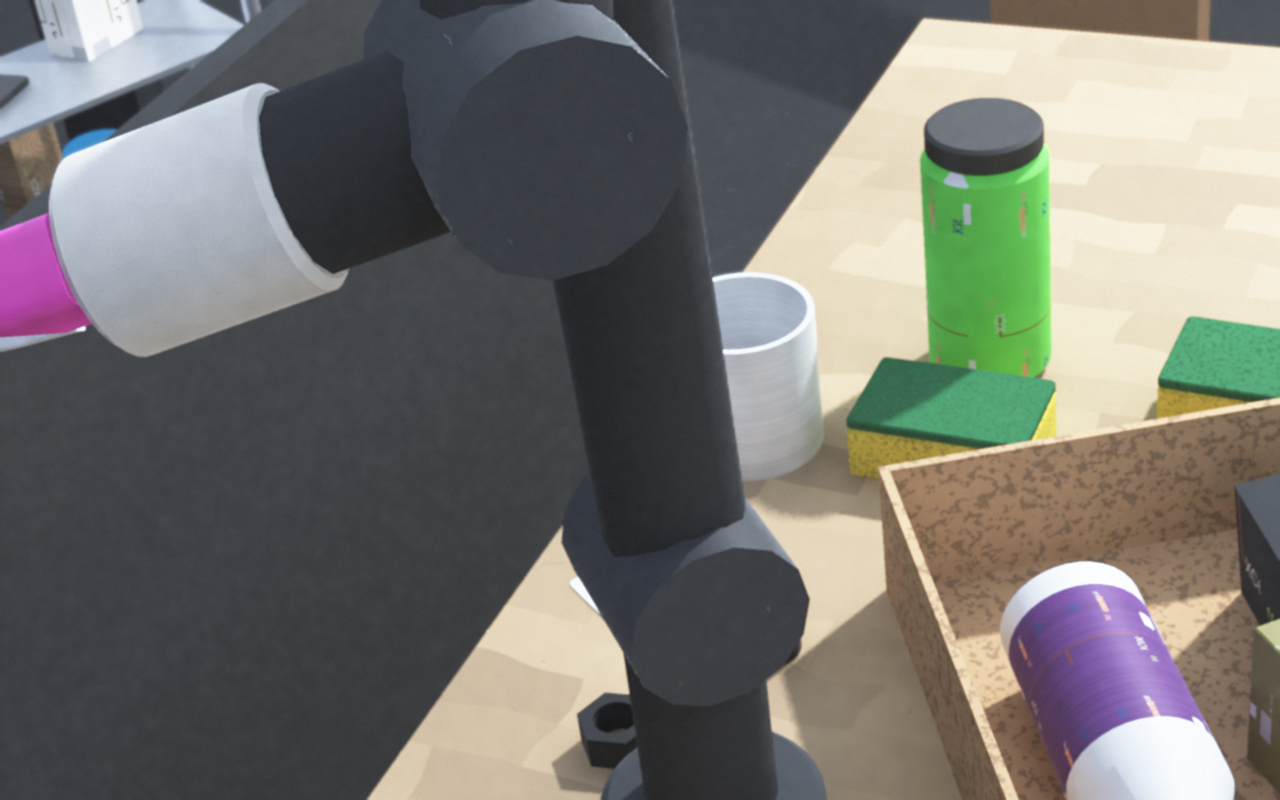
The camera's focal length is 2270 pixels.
The estimated depth of the sponge seen at (943, 413) from the camera is 46 in.
Depth comparison of point (777, 29) and the jar seen at (987, 236): the farther is point (777, 29).
The nut seen at (603, 722) is at a depth of 41 in.
From the lens, point (1061, 208) is about 55 in away.
A string stretched from the sponge seen at (943, 413) to the nut seen at (603, 722) would measure 10 in.
The estimated depth of point (1160, 646) from the camera is 38 in.
The range from the camera to point (513, 73) is 24 in.
Along the camera's viewing axis, point (614, 719) is 41 in out.
